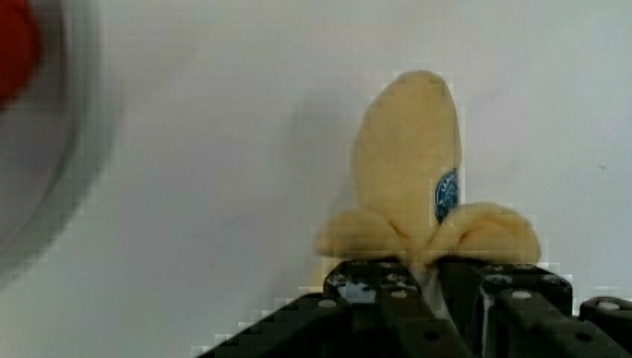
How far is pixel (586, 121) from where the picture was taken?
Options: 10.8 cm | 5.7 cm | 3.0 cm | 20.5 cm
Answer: 20.5 cm
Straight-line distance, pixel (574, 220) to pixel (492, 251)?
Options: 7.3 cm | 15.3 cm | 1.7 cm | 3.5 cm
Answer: 7.3 cm
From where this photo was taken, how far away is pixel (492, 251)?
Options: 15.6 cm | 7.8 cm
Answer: 15.6 cm
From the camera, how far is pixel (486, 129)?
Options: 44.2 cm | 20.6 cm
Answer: 20.6 cm
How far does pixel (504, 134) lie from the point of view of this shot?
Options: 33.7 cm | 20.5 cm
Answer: 20.5 cm
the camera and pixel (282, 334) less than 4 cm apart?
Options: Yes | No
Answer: No
